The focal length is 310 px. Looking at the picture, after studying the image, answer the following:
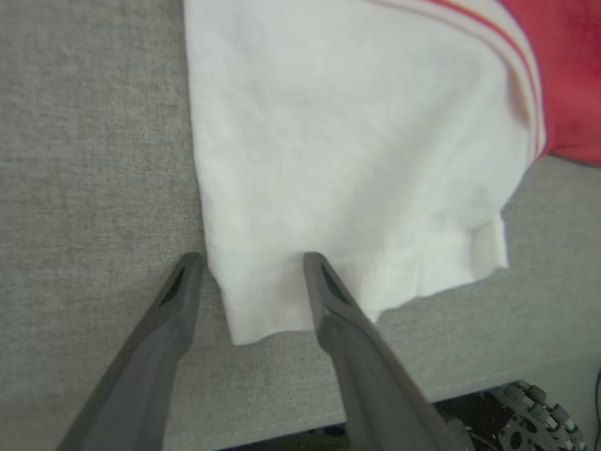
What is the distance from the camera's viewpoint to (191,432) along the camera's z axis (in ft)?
0.349

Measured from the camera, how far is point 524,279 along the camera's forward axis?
16.5cm

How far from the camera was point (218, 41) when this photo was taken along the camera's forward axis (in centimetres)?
8.9

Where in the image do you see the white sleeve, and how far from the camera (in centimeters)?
(348, 157), 11.3 centimeters

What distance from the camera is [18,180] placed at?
0.074 m

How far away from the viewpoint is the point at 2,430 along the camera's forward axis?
0.248ft

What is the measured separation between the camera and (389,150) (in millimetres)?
117

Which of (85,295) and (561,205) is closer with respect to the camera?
(85,295)

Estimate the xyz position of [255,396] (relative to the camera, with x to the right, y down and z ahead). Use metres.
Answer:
(-0.017, 0.067, 0.115)

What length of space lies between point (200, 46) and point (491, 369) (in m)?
0.198

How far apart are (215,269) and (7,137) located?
0.228 ft

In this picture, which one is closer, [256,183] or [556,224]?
[256,183]

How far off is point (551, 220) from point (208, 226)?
17.5 centimetres

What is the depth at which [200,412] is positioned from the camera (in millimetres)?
107

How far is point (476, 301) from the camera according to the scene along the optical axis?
15.4 cm

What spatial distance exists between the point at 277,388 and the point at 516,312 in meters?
0.130

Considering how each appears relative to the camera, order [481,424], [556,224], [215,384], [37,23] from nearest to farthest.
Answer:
[37,23] < [215,384] < [556,224] < [481,424]

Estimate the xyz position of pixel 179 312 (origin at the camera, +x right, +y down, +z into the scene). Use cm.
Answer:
(-3.1, 2.2, 7.5)
